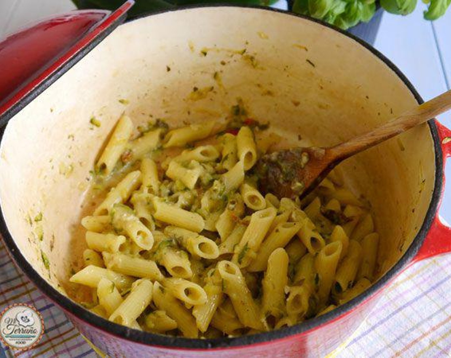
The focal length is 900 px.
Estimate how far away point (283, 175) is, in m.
0.651
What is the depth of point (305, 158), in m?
0.639
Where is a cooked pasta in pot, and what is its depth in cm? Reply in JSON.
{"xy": [217, 237], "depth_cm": 63.3}
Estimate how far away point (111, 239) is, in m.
0.611
